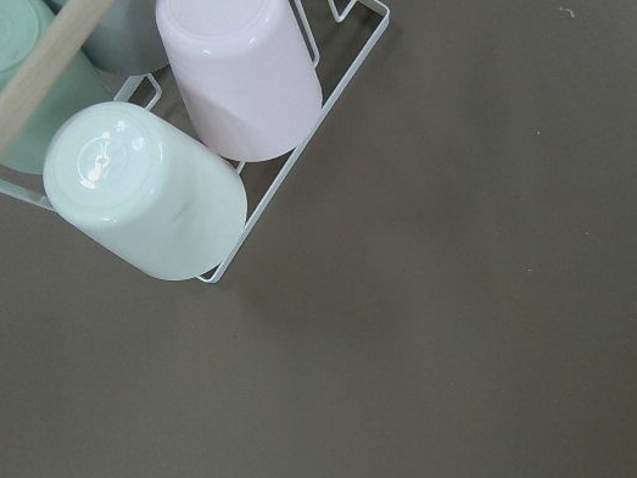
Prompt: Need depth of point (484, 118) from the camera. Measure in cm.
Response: Looks like 37.9 centimeters.

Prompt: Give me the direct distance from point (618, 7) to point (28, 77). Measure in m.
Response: About 0.367 meters apart.

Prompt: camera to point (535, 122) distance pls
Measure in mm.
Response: 375 millimeters or so.

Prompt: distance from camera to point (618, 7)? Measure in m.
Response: The depth is 0.380 meters.

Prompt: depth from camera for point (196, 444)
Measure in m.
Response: I'd say 0.369 meters.

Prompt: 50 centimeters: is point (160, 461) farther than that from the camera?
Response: No

